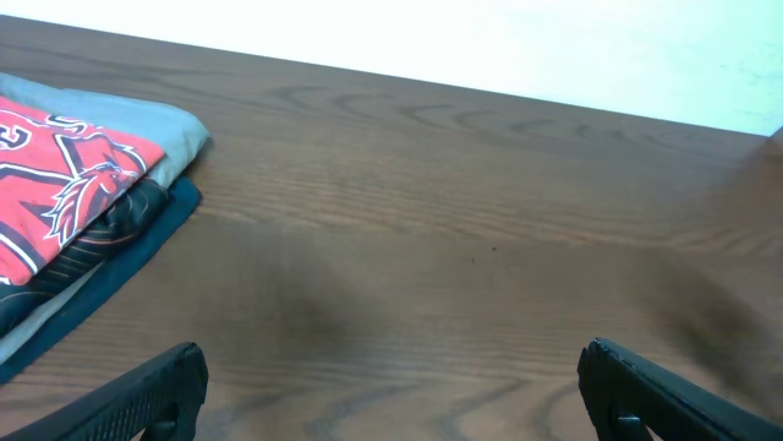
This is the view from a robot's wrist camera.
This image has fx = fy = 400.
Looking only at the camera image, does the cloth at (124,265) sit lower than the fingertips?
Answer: No.
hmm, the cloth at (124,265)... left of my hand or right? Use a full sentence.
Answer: Relative to the end effector, the cloth at (124,265) falls on the left.
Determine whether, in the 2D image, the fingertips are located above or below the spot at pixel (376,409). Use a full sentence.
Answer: In the 2D image, the fingertips are above the spot at pixel (376,409).
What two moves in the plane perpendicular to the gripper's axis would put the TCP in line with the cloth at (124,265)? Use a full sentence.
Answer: It's 25.0 centimeters left and 12.5 centimeters down in the gripper's frame.
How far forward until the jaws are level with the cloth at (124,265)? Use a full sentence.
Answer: Along the gripper's pointing direction, the cloth at (124,265) lies ahead of the fingertips by 23.8 centimeters.
